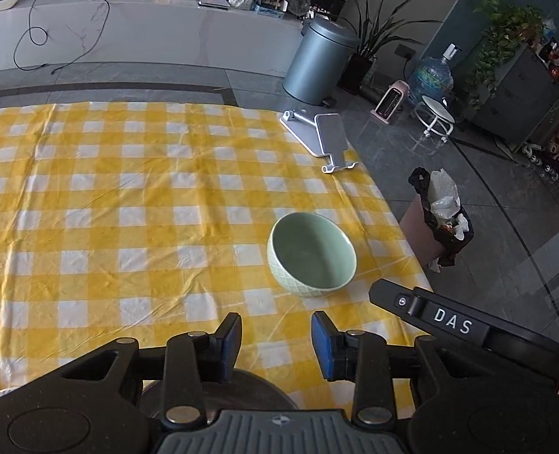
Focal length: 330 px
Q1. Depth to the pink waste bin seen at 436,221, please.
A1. about 86.1 cm

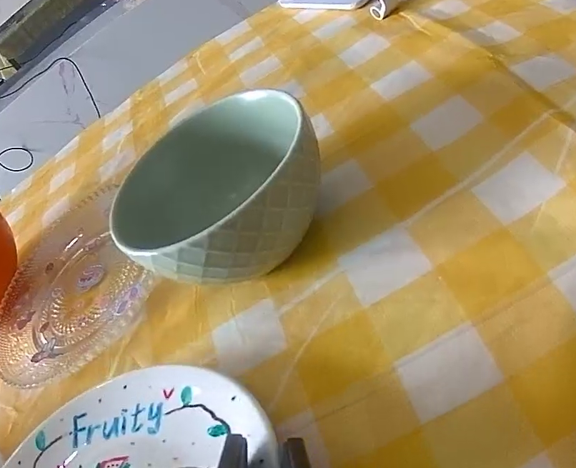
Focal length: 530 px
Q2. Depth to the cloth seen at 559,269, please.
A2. about 17.3 cm

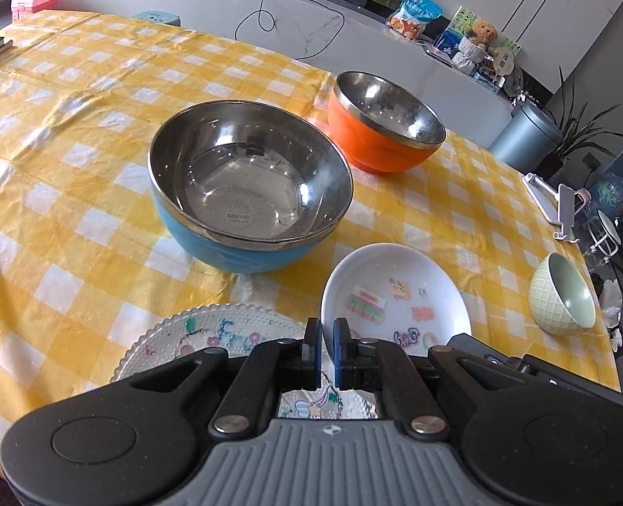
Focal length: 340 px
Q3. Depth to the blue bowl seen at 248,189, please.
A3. about 22.1 cm

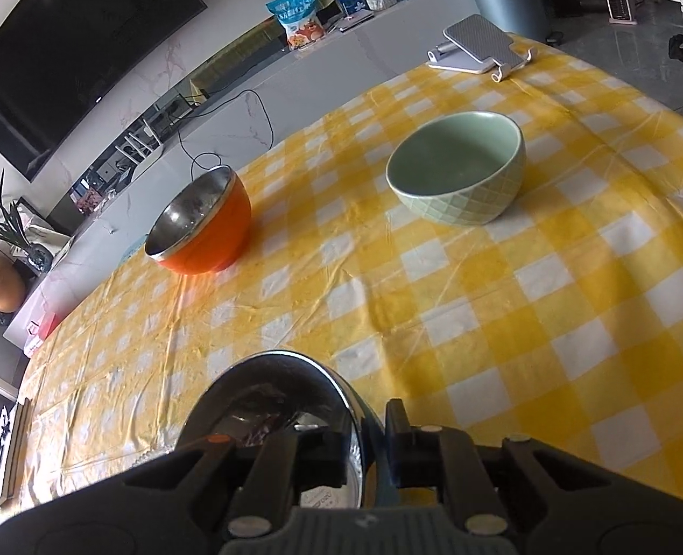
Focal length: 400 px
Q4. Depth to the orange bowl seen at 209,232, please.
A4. about 36.7 cm

